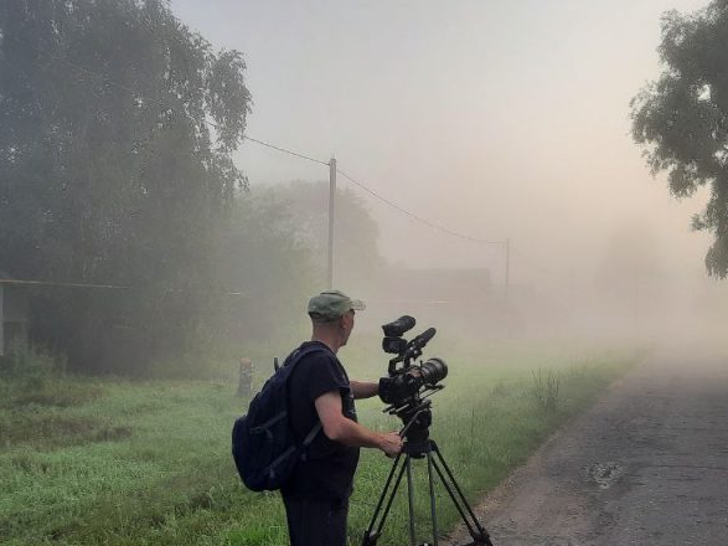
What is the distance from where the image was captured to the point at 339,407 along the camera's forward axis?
11.9 ft

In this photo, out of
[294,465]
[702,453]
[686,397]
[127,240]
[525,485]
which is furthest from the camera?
[127,240]

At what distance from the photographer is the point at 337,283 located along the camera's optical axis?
65.2m

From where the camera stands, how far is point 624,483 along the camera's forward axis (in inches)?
349

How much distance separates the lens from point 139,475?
389 inches

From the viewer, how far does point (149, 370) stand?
24.1 m

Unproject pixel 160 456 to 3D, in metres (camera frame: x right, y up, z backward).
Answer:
(-2.77, -2.52, -11.13)

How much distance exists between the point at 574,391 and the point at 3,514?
1354 centimetres

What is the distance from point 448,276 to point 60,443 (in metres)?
59.6

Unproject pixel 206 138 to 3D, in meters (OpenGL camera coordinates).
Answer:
(-4.95, 4.20, -26.49)

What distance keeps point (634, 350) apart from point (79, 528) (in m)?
38.0

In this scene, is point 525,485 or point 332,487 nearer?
point 332,487

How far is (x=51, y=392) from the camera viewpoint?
1690cm

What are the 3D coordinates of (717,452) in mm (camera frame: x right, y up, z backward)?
(4836, -2449, -10707)

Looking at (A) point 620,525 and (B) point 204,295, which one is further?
(B) point 204,295

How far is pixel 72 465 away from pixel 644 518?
6.94 m

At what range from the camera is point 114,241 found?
24.3 m

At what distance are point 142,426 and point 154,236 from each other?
39.6 ft

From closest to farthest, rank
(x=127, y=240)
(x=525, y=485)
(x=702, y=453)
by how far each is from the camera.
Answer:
(x=525, y=485)
(x=702, y=453)
(x=127, y=240)

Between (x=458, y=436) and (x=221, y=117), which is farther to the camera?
(x=221, y=117)

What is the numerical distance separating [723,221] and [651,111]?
135 inches

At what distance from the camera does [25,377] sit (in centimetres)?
1835

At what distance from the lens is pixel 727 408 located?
15.6m
